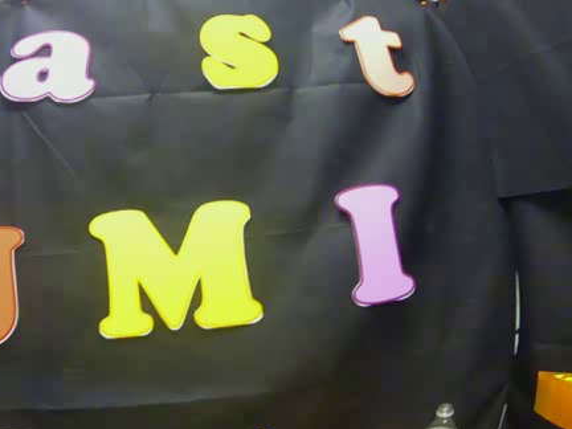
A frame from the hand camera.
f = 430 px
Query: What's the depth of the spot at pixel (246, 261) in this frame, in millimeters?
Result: 896
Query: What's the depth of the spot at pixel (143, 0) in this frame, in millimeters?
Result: 944
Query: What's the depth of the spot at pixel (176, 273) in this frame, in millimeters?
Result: 847
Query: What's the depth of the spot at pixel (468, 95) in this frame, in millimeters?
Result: 1121
